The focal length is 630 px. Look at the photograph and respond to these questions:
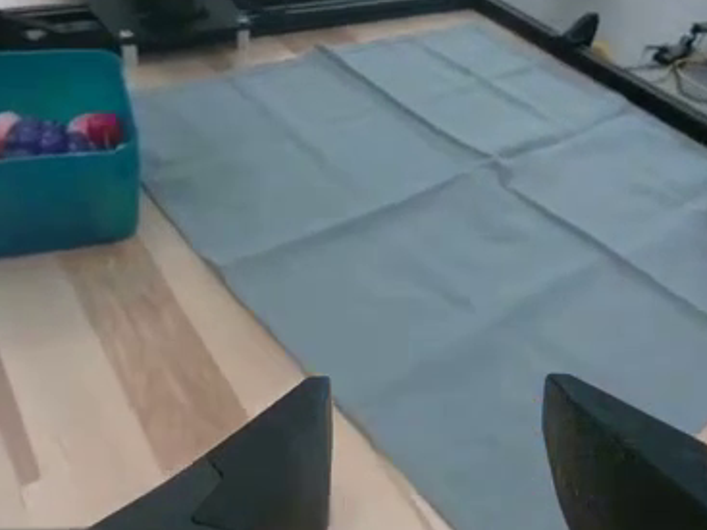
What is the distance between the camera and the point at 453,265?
1.319 feet

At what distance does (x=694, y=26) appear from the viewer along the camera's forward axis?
3.41 meters

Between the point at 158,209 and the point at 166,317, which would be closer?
the point at 166,317

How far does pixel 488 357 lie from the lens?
0.35 meters

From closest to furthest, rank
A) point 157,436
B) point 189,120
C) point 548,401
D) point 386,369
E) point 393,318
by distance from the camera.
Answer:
point 548,401, point 157,436, point 386,369, point 393,318, point 189,120

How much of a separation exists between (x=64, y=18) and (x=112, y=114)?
0.22 metres

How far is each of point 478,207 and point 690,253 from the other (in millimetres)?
156

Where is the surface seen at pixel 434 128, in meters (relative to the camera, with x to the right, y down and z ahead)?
(0.069, -0.115, 0.530)

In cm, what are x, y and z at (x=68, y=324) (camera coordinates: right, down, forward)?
(-15.0, 3.2, 33.4)

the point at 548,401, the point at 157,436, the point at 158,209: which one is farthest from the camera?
the point at 158,209

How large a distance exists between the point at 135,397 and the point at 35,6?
46.3cm

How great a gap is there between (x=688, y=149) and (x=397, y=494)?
1.474 feet

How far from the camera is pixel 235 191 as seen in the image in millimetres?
435

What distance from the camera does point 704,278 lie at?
420mm

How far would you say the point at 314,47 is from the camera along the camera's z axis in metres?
0.62

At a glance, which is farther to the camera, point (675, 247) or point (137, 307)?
point (675, 247)

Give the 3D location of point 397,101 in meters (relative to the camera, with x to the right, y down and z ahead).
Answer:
(0.040, -0.144, 0.557)

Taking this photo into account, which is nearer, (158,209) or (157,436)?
(157,436)

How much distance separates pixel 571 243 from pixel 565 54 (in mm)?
331

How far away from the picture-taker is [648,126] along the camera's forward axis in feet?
1.92

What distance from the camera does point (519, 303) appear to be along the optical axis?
0.38 meters

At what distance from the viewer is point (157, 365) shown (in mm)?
320
